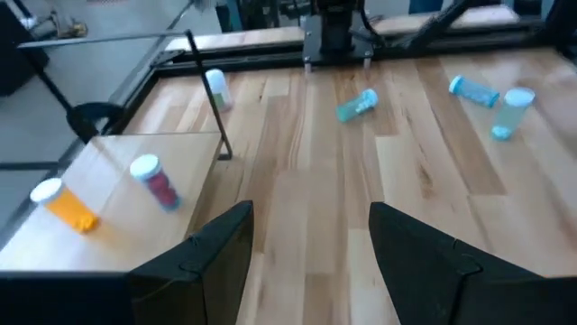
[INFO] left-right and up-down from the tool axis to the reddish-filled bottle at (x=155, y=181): 14.1 cm to the left and 5.6 cm down.
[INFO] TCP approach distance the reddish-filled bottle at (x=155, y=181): 16.1 cm.
